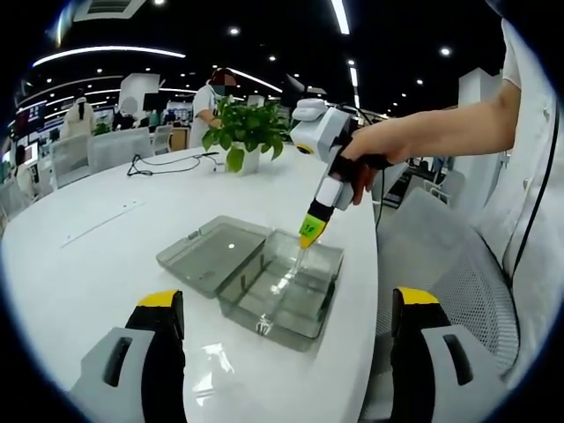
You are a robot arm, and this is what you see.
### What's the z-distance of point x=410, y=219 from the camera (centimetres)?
I'd say 33 centimetres.

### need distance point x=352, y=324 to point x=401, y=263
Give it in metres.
About 0.15 metres, straight-line.

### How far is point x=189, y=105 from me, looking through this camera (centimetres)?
Roughly 413 centimetres.

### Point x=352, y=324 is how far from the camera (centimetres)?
Approximately 20 centimetres.

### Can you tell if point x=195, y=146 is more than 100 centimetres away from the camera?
Yes.

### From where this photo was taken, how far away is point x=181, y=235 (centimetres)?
Point x=181, y=235 sits about 32 centimetres away.

